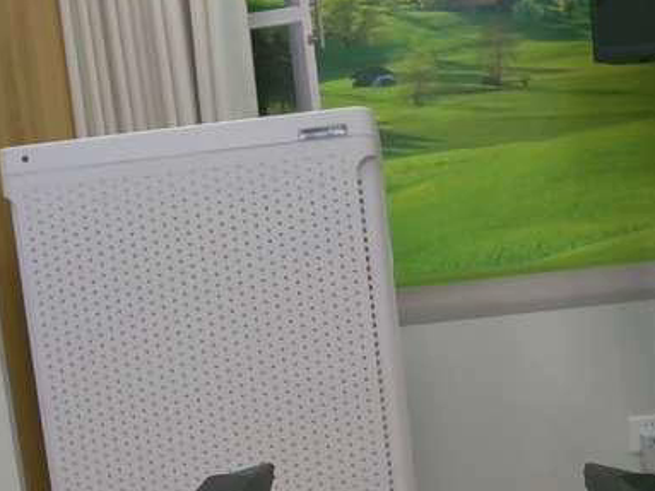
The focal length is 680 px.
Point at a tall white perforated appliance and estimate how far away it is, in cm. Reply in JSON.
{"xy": [209, 274], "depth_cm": 98.2}
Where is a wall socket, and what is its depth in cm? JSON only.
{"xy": [645, 428], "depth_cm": 149.2}
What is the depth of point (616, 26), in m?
1.167
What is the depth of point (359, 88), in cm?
145.5
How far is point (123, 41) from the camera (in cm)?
131.6
